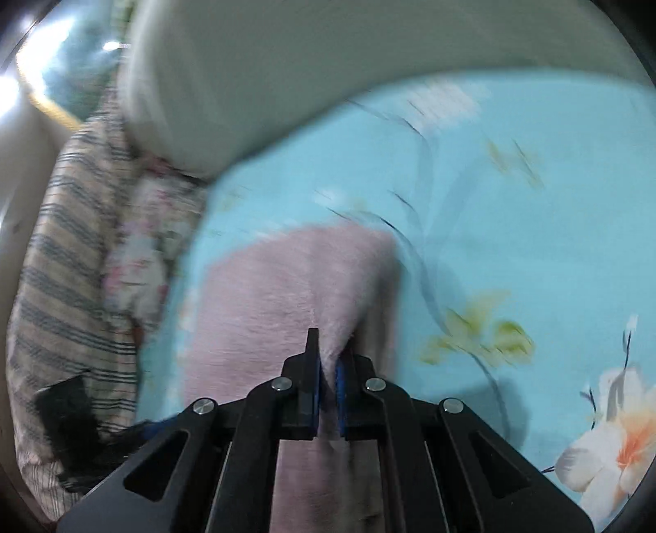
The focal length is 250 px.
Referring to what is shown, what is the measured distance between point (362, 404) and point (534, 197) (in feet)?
0.482

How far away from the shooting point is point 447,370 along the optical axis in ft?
0.401

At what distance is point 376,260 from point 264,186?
0.750ft

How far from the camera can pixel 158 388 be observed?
0.368 metres

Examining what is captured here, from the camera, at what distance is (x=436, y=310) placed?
0.450ft

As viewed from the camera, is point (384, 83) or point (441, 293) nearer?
point (441, 293)

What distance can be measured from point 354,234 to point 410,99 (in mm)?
148

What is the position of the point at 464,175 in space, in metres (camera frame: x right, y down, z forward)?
(0.092, -0.063, 0.142)

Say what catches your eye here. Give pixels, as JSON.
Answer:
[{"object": "pink garment", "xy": [287, 287]}, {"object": "striped cloth", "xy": [70, 271]}]

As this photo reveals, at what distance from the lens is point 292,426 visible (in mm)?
64

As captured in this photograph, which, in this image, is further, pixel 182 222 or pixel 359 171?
pixel 182 222

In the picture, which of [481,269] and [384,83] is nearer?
[481,269]

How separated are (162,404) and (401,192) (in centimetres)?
48.3

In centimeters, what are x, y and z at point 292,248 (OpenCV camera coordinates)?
(-2.4, -1.4, 17.5)

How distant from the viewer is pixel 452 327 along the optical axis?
0.128 m

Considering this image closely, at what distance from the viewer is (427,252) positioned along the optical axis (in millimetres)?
150

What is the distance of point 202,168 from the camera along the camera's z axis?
47.0cm

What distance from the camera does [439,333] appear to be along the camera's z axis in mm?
133
